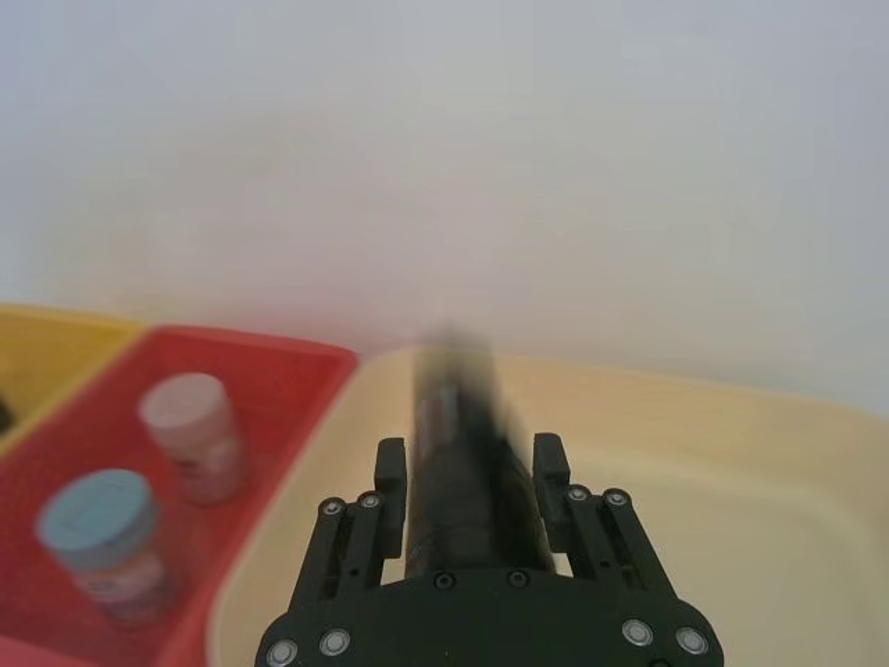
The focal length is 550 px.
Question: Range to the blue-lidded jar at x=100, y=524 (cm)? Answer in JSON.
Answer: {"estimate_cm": 31.3}

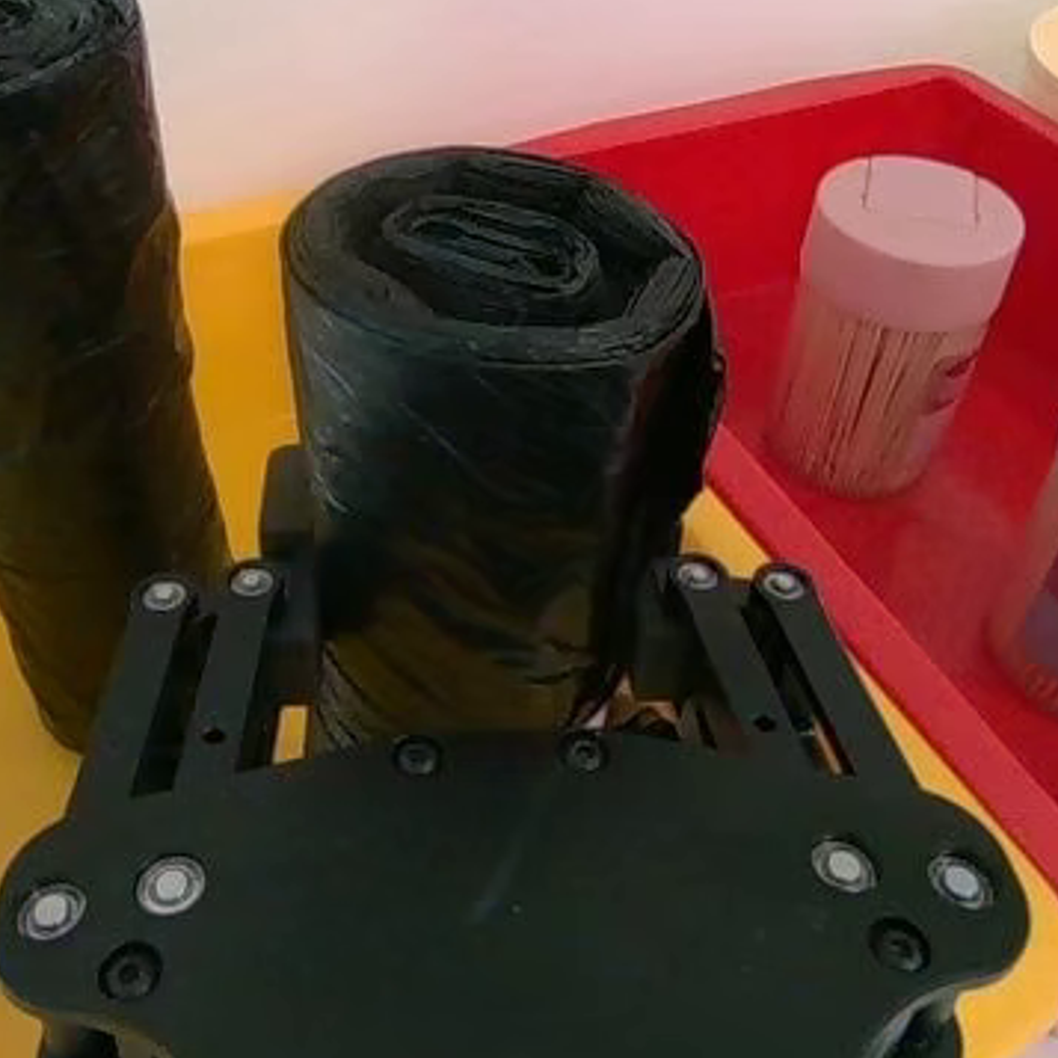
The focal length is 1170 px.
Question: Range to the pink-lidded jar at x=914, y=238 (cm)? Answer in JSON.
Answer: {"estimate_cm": 30.2}

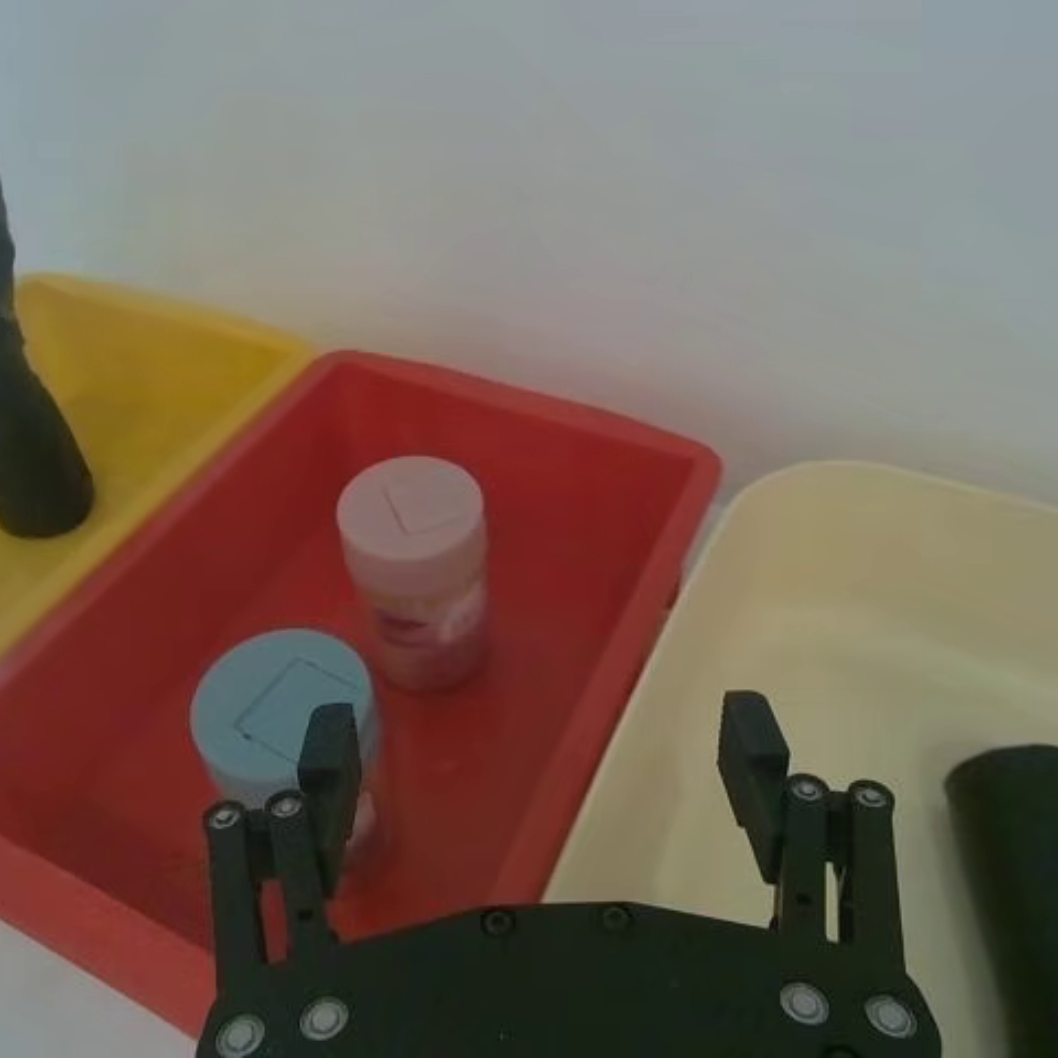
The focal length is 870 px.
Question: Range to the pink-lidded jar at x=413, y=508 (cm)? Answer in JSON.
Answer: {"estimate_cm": 30.5}

